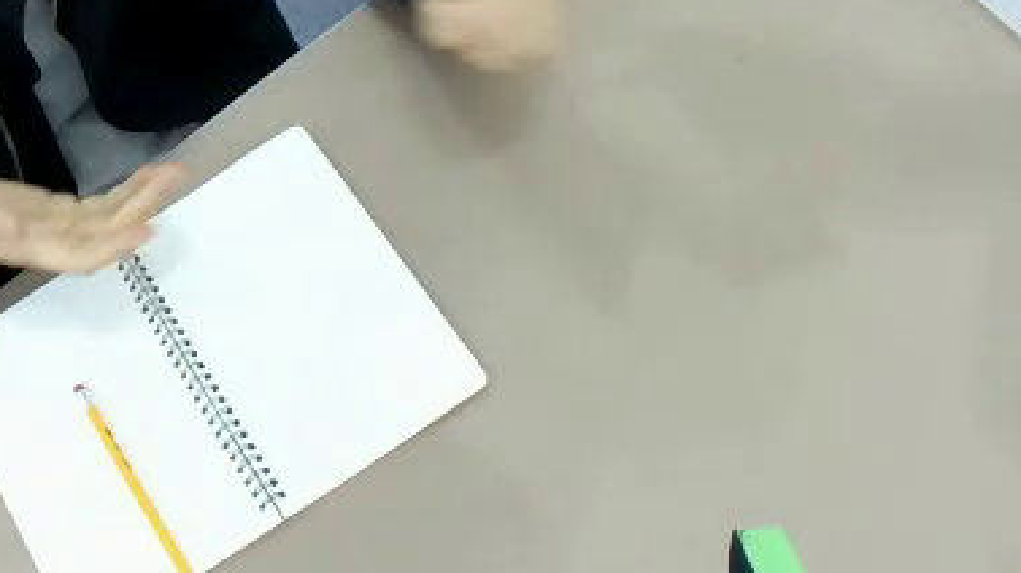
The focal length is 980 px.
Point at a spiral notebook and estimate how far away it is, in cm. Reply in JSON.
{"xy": [263, 350], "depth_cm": 57.1}
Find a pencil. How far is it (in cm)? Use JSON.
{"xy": [149, 512], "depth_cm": 54.1}
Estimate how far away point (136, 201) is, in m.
0.523
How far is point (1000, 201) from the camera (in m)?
0.558
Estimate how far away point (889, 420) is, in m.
0.521
